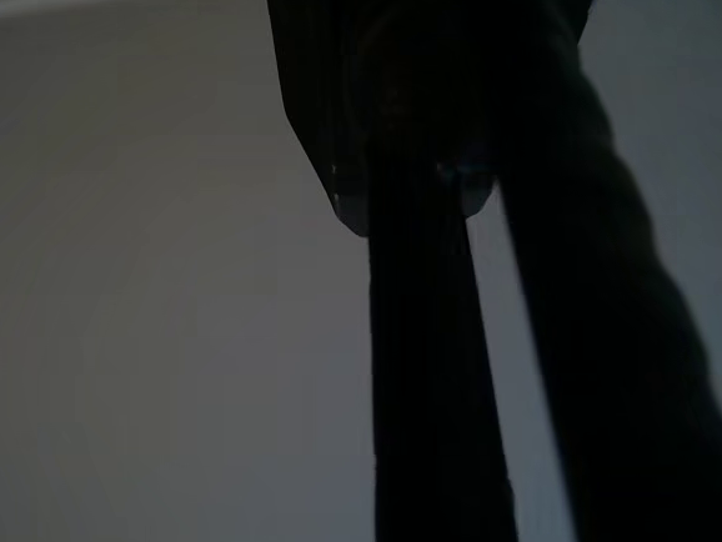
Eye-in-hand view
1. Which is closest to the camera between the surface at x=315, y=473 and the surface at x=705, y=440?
the surface at x=705, y=440
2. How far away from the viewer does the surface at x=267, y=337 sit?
approx. 41 centimetres
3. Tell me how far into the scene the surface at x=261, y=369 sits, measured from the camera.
approx. 40 centimetres
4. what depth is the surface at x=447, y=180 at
approx. 6 centimetres
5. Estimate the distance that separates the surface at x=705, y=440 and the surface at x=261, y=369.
approx. 38 centimetres
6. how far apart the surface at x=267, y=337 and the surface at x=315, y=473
approx. 11 centimetres
